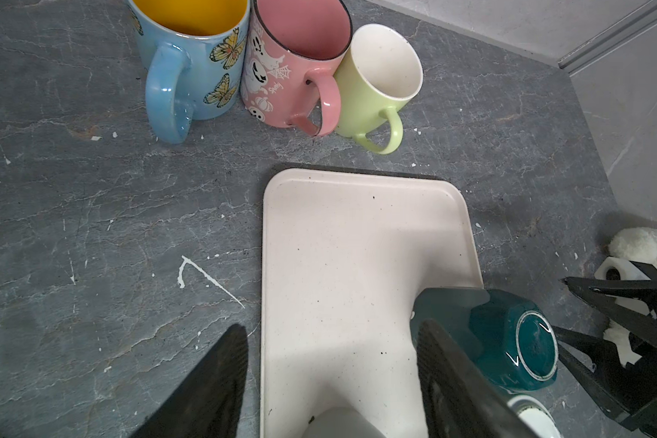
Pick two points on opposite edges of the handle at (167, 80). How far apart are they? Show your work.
Actual size ~ 7.2 cm
Edges: (167, 43), (167, 142)
Size in pixels = 142 - 43 = 99 px
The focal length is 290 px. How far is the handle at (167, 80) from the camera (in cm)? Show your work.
Distance from the camera = focal length * actual size / size in pixels = 290 * 7.2 / 99 = 21.1 cm
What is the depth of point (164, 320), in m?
0.24
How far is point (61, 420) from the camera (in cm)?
19.7
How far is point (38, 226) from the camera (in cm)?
22.4
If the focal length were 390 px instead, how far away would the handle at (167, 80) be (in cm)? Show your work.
Distance from the camera = focal length * actual size / size in pixels = 390 * 7.2 / 99 = 28.4 cm
